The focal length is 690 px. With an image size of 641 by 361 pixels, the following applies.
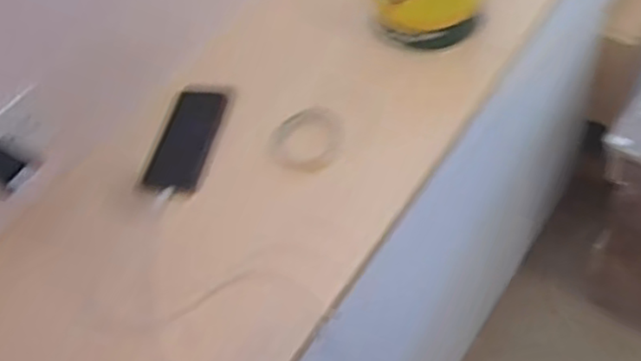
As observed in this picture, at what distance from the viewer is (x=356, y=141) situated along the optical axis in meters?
0.89

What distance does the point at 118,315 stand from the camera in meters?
0.83

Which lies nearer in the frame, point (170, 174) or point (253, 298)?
point (253, 298)

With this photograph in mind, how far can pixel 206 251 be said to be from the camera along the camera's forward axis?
85.4cm

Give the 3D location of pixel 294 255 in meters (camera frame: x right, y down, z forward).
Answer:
(-0.025, 0.087, 0.825)

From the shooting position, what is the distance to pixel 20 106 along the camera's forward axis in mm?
869

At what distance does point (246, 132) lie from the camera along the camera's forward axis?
943 mm

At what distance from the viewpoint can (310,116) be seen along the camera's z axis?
2.985 ft

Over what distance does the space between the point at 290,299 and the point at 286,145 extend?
0.22m

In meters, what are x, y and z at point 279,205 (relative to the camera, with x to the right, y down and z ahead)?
(-0.046, 0.030, 0.871)

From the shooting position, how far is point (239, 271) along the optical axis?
83.2 cm

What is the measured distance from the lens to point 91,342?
82.4 cm

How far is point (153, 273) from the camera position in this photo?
2.813 ft

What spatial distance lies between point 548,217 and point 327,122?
0.84 m

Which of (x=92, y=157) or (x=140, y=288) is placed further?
(x=92, y=157)

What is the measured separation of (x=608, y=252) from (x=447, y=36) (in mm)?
715

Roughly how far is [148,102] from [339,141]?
0.28 meters

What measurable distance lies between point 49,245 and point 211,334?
0.883 feet

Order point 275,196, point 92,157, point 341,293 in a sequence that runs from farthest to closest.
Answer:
point 92,157 > point 275,196 > point 341,293

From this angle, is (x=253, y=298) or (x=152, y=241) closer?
(x=253, y=298)

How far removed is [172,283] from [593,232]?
1021mm

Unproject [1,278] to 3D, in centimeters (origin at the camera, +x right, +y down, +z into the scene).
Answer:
(-37.3, 11.5, 90.0)

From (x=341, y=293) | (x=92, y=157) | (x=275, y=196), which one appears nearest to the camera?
(x=341, y=293)
